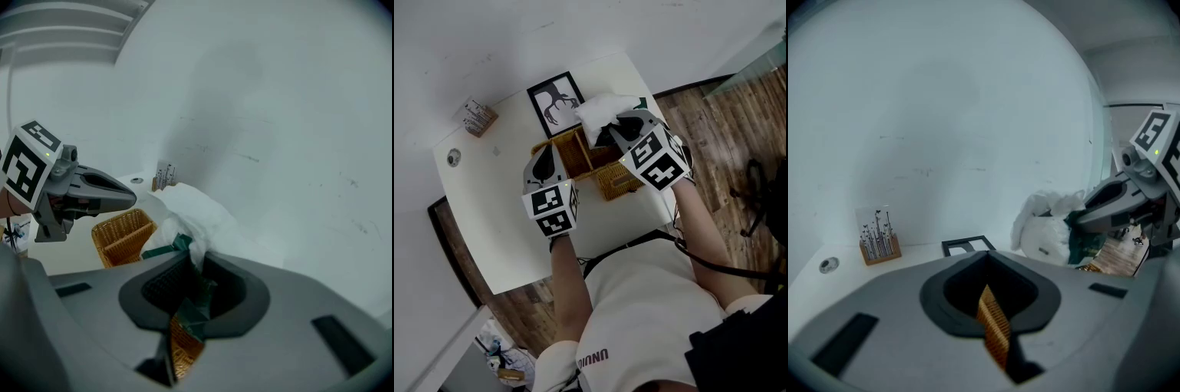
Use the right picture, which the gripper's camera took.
1. Estimate the distance that separates the spot at 933,129 and the spot at 889,147. Use cm.
12.5 cm or so.
2. What's the range from the camera to the spot at 916,210, in cm?
29.9 cm from the camera.
3. depth of the spot at 889,147
Use cm.
23.4 cm from the camera.
